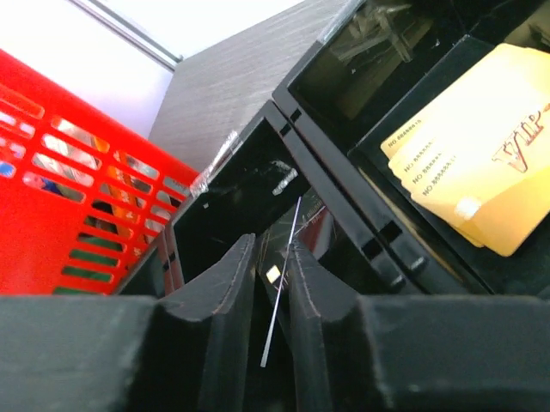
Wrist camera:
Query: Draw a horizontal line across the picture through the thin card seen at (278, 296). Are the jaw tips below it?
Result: no
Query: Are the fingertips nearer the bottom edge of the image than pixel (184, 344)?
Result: no
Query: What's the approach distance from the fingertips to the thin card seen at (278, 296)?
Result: 2.2cm
